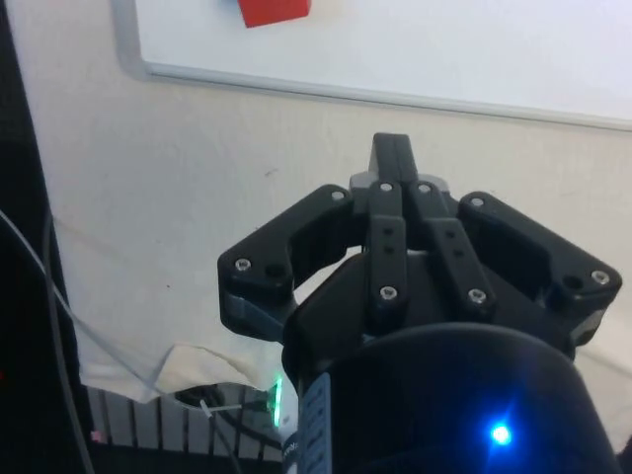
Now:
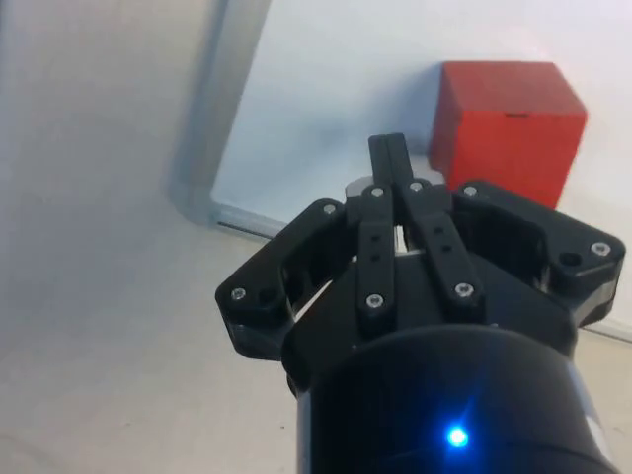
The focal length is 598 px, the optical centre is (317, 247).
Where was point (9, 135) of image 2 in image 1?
[27, 45]
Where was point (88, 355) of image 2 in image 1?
[115, 190]
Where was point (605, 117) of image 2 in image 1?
out of view
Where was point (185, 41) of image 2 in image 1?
out of view
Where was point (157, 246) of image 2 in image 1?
[128, 102]
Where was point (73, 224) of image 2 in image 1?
[77, 96]
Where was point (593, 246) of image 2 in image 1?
moved
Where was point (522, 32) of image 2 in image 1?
out of view
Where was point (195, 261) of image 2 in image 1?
[153, 108]
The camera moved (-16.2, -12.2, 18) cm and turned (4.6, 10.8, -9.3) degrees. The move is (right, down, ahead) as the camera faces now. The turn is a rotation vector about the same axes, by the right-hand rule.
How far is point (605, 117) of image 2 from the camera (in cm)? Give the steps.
Same point in image 1: out of view, so can't triangulate
Estimated depth ≈ 28.7 cm
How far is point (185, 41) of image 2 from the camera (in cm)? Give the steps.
Same point in image 1: out of view, so can't triangulate
Estimated depth ≈ 26.8 cm
